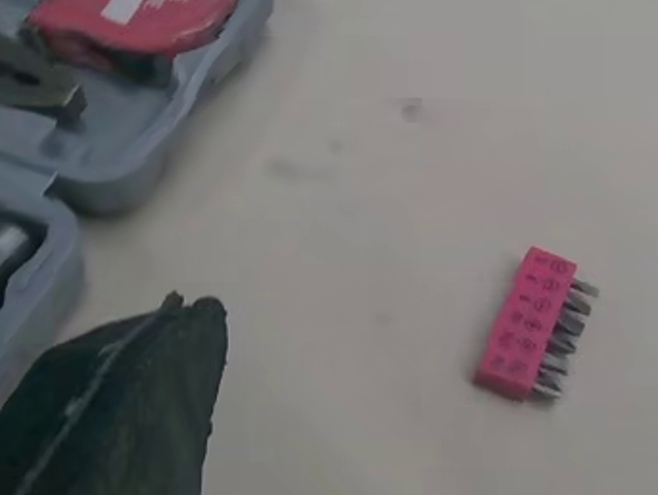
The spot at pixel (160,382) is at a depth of 7.7 centimeters.
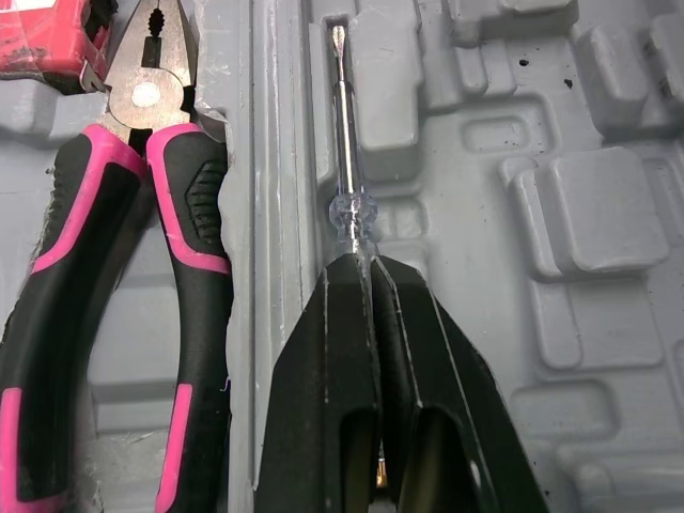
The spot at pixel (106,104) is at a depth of 12.7 centimeters.
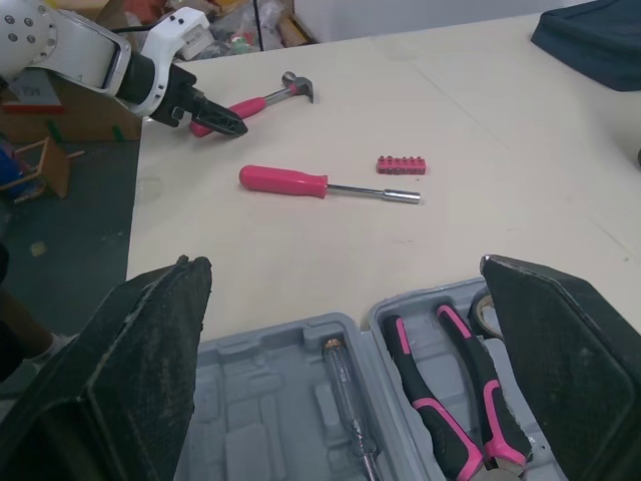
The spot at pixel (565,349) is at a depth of 6.7 centimeters.
